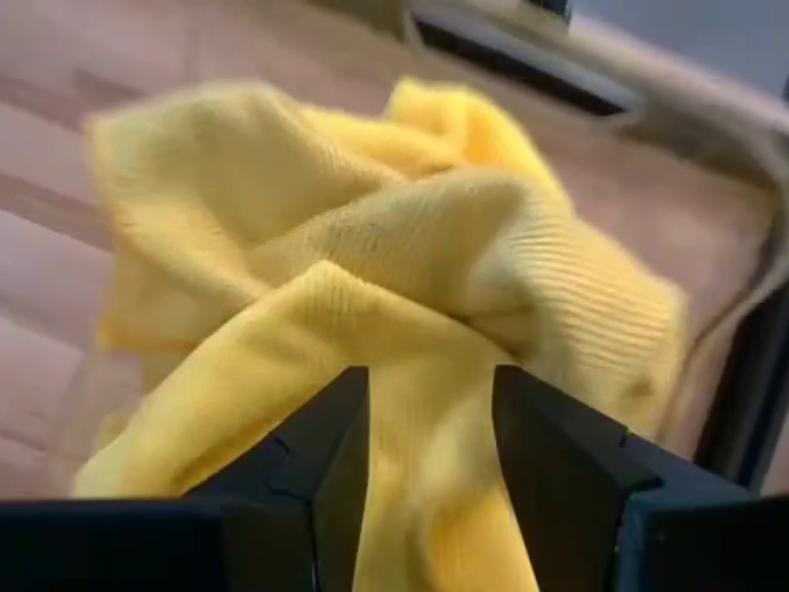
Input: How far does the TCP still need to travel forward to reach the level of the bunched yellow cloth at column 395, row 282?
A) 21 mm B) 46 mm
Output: B
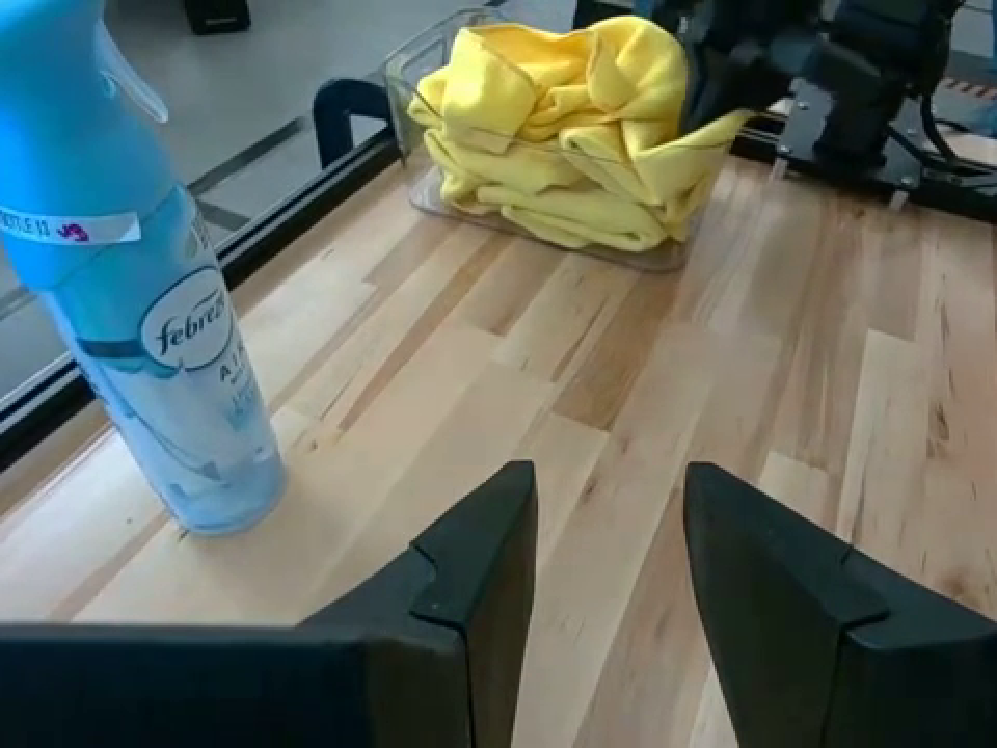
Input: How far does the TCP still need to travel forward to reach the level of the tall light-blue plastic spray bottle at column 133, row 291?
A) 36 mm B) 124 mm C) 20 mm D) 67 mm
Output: B
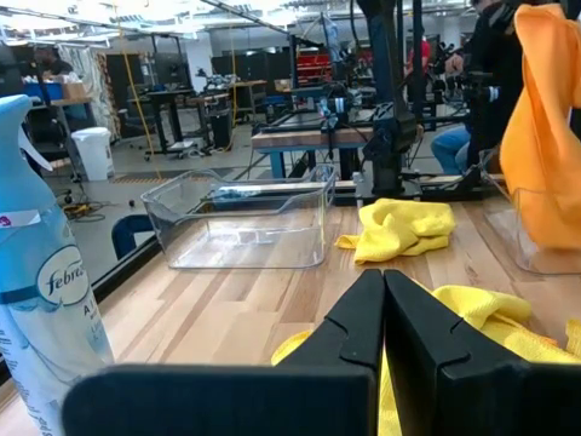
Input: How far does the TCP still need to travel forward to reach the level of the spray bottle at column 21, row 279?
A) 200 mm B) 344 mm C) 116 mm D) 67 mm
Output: C
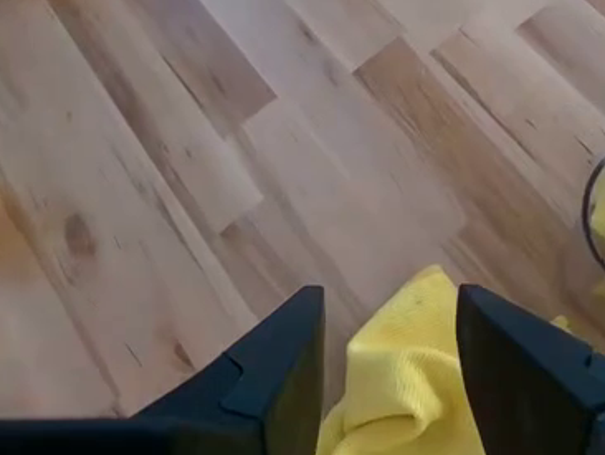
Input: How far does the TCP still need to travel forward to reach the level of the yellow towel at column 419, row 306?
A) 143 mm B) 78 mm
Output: A
